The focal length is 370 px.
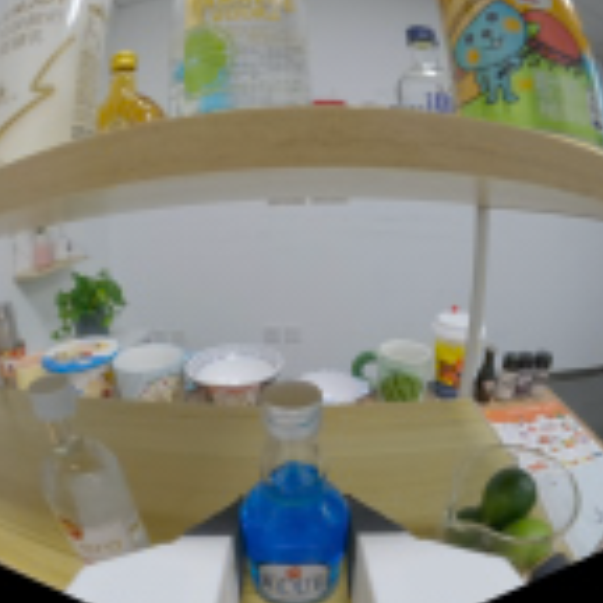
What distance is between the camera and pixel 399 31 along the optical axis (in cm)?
159.9

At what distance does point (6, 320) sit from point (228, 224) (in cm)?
142.7

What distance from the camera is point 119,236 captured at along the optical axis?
6.178 ft

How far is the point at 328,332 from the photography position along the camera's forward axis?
2016 mm

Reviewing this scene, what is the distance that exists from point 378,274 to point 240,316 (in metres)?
0.785

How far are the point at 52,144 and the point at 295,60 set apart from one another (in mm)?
77

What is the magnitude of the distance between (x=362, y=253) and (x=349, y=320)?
0.373 metres

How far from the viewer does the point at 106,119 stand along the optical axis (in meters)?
0.173

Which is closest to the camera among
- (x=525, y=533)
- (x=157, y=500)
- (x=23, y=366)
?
(x=525, y=533)

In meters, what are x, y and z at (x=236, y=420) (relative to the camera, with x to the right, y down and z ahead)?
(-0.049, 0.090, 0.264)

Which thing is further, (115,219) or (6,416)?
(115,219)

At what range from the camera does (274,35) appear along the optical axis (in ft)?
0.237

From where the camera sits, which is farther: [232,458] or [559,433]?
[559,433]

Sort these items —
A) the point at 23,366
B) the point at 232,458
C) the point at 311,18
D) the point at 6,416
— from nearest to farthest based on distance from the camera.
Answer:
the point at 232,458
the point at 6,416
the point at 23,366
the point at 311,18

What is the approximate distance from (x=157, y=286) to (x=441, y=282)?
159.3cm

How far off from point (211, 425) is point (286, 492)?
167 millimetres

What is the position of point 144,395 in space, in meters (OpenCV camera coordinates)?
(-0.237, 0.141, 0.505)

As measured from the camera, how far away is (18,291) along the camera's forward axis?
1122 millimetres

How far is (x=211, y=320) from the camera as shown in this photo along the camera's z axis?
78.74 inches

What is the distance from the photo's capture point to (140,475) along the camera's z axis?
195mm

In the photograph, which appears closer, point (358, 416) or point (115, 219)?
point (358, 416)

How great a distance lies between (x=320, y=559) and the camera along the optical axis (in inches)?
4.05

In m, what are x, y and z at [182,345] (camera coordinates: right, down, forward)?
(-0.692, 0.251, 2.039)
